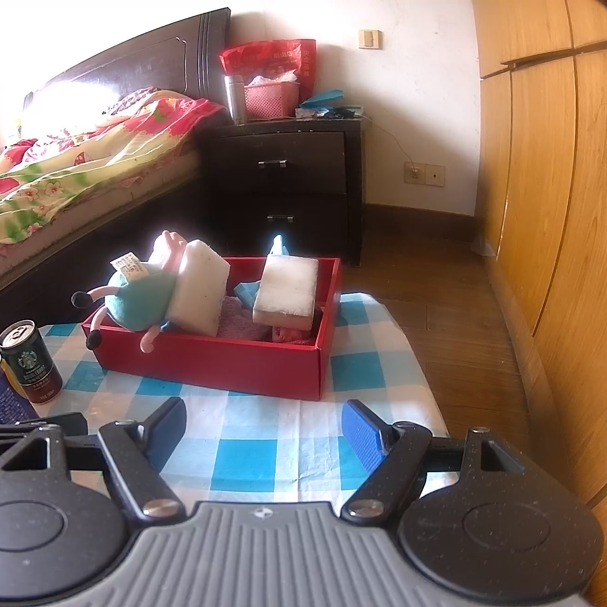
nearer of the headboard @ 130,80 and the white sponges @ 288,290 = white sponges
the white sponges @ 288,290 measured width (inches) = 2
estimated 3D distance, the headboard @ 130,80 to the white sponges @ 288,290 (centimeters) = 158
